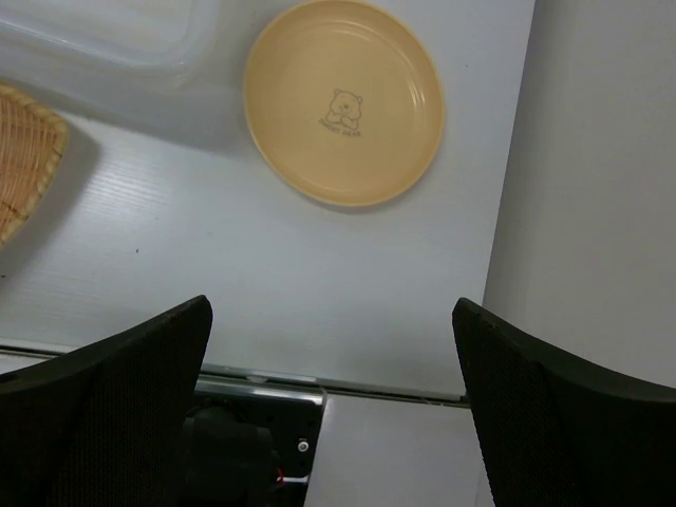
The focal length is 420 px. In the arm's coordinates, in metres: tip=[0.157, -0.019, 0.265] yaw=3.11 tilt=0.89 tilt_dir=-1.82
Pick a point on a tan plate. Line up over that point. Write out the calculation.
Tan plate: at (343, 95)
Going straight down, the gripper lands at: (271, 268)
Gap right in the image ≈ 0.071 m
Gap up in the image ≈ 0.173 m
Image right, in the arm's axes = (cos(yaw), sin(yaw)) = (cos(3.11), sin(3.11)) = (-1.000, 0.032)
Image up, in the arm's axes = (-sin(yaw), cos(yaw)) = (-0.032, -1.000)
Move = gap right * image right + gap up * image up = 0.071 * (-1.000, 0.032) + 0.173 * (-0.032, -1.000) = (-0.077, -0.171) m
New position = tip + move = (0.157, -0.019) + (-0.077, -0.171) = (0.080, -0.190) m
Length of the move = sqrt((-0.077)^2 + (-0.171)^2) = 0.188 m
Lined up already (within 0.02 m)? 0.188 >= 0.02, so no
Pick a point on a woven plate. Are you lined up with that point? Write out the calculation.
Woven plate: at (34, 134)
Going straight down, the gripper lands at: (271, 268)
Gap right in the image ≈ -0.185 m
Gap up in the image ≈ 0.106 m
Image right, in the arm's axes = (cos(yaw), sin(yaw)) = (cos(3.11), sin(3.11)) = (-1.000, 0.032)
Image up, in the arm's axes = (-sin(yaw), cos(yaw)) = (-0.032, -1.000)
Move = gap right * image right + gap up * image up = -0.185 * (-1.000, 0.032) + 0.106 * (-0.032, -1.000) = (0.182, -0.112) m
New position = tip + move = (0.157, -0.019) + (0.182, -0.112) = (0.339, -0.131) m
Length of the move = sqrt(0.182^2 + (-0.112)^2) = 0.214 m
Lined up (within 0.02 m)? 0.214 >= 0.02, so no
